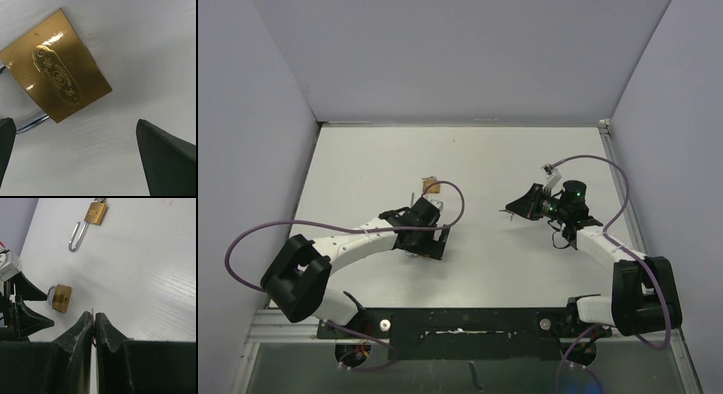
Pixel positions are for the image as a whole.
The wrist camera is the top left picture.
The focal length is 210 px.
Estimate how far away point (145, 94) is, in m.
0.171
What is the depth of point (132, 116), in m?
0.180
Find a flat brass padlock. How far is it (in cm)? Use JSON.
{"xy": [55, 65], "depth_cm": 13.5}
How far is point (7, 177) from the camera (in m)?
0.203
